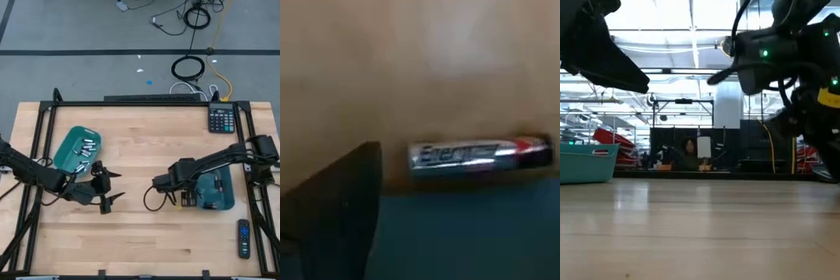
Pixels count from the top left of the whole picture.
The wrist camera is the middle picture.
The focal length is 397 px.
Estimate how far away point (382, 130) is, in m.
0.116
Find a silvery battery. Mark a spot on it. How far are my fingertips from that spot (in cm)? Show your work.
Where the fingertips would meet: pixel (477, 156), depth ≈ 10.9 cm
Silvery battery: pixel (476, 156), depth ≈ 11.9 cm
Ahead = object depth - fingertip depth = 11.9 - 10.9 = 1.0 cm
Right of the fingertips ≈ 0.0 cm
Down from the fingertips ≈ 0.2 cm
Straight-line distance = sqrt(ahead^2 + right^2 + down^2) = sqrt(1.0^2 + 0.0^2 + 0.2^2) = 1.0 cm
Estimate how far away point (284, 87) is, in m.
0.104
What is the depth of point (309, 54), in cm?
10.0
